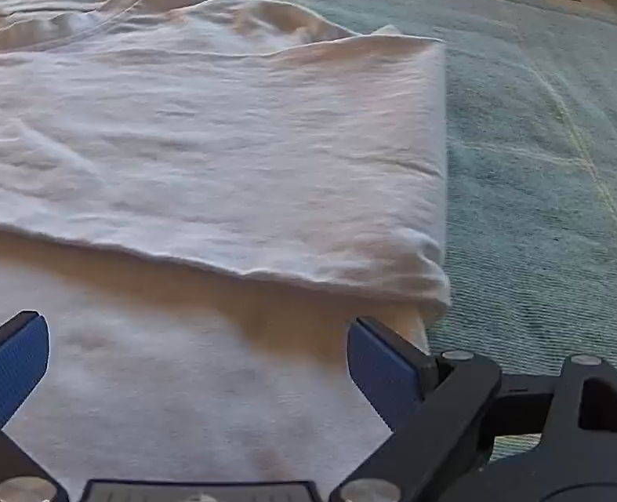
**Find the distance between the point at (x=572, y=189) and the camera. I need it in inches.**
It's roughly 10.7 in from the lens.

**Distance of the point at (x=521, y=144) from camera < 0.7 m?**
Yes.

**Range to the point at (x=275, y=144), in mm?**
Roughly 241 mm.

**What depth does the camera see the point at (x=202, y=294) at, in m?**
It's about 0.189 m away.

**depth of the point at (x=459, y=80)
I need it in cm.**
Roughly 31.6 cm from the viewpoint.

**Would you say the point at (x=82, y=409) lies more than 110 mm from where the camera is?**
Yes.

